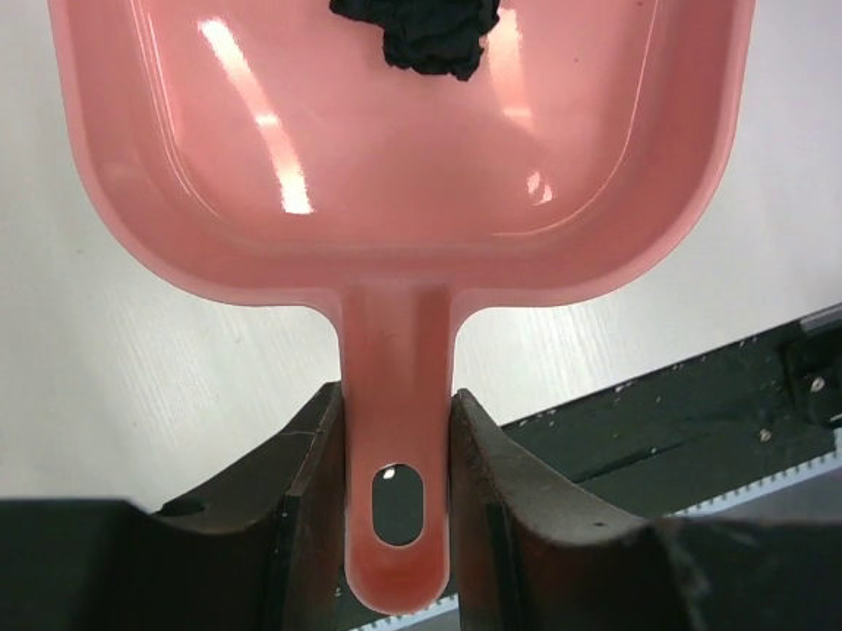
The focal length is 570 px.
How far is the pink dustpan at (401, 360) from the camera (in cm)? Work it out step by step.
Actual size ≈ 13.1 cm
Edge pixels: (401, 71), (401, 611)
Size in pixels = 611 − 71 = 540 px
Distance = focal length × actual size / size in pixels = 570 × 13.1 / 540 = 13.8 cm
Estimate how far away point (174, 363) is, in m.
0.401
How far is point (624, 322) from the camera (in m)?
0.425
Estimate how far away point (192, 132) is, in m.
0.144
